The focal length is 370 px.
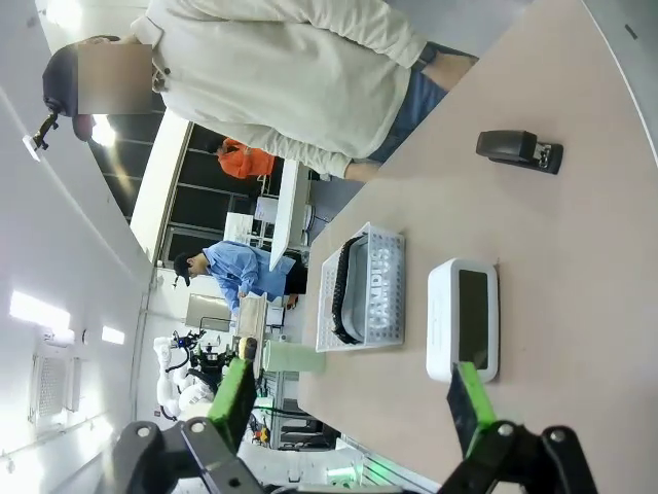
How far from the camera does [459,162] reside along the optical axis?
51.8 cm

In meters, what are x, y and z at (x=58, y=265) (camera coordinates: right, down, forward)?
(-2.228, 0.083, 2.481)

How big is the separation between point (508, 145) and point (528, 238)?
0.10m

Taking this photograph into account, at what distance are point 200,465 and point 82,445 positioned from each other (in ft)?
13.33

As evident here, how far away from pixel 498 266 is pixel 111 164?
5.55 m

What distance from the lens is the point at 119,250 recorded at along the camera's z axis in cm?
404.2

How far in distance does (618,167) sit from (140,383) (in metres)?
5.99

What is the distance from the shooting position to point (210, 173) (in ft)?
17.45

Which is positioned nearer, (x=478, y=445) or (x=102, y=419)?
(x=478, y=445)

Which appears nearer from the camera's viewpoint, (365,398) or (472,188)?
(472,188)

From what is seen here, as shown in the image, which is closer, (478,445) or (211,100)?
(478,445)

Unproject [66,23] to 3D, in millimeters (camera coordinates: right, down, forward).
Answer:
(-2140, -1884, 2029)

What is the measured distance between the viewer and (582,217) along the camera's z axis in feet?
0.96

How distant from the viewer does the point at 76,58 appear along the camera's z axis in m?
0.59

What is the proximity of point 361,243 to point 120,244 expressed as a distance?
4296mm

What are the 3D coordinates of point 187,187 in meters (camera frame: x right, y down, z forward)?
(-2.181, -1.032, 5.382)

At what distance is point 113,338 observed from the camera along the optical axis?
3946 millimetres

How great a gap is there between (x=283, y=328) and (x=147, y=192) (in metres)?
2.87

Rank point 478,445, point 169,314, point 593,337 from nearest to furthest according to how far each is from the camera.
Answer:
point 478,445, point 593,337, point 169,314

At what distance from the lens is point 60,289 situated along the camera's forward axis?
2.53 metres

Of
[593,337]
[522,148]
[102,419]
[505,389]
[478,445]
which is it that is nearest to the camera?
[478,445]

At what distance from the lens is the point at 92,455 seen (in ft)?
9.69

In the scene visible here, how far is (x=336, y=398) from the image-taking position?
33.60 inches
